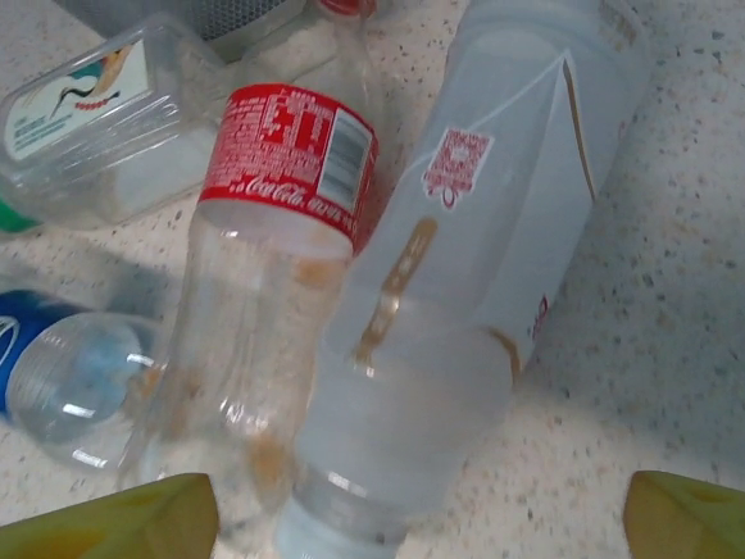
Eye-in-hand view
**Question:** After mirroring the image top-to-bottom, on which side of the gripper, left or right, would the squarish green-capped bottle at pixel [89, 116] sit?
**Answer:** left

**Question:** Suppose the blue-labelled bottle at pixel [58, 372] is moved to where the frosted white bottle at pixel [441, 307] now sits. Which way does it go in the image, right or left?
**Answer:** right

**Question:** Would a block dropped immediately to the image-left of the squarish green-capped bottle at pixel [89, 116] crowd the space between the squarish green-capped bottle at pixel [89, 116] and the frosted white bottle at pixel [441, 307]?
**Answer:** no

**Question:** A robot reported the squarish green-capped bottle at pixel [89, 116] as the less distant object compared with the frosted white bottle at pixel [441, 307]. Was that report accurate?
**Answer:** no

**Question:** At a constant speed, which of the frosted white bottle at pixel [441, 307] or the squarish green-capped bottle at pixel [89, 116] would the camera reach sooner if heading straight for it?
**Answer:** the frosted white bottle

